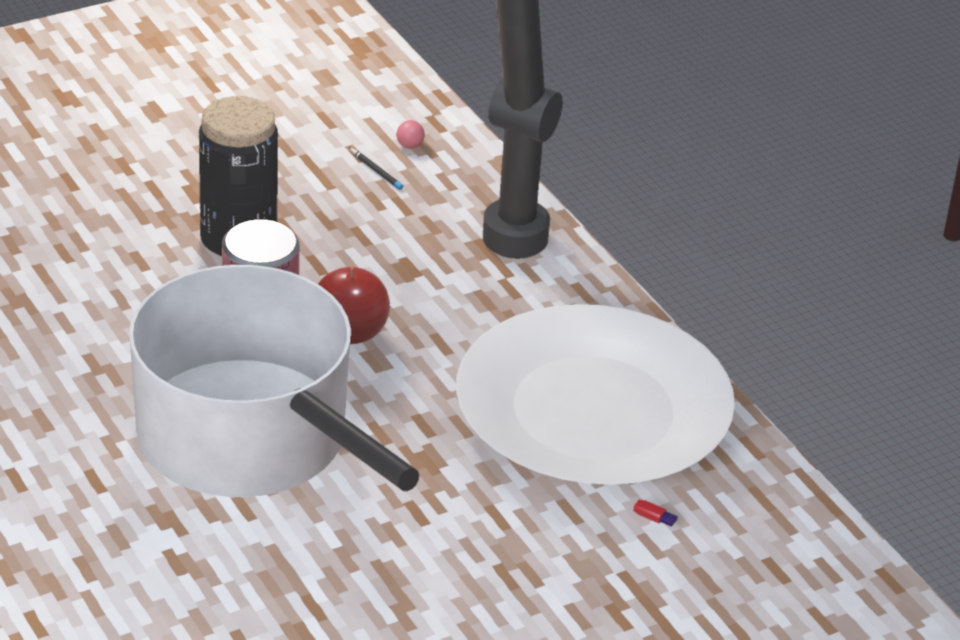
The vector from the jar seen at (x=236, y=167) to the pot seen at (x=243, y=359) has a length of 0.20 metres.
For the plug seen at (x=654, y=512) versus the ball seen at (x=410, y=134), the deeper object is the ball.
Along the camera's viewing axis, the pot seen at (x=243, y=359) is 2.51 metres out.
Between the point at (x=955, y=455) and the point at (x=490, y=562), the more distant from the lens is the point at (x=955, y=455).
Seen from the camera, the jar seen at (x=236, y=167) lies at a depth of 2.56 metres.
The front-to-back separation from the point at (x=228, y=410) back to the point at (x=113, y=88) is 0.58 metres.
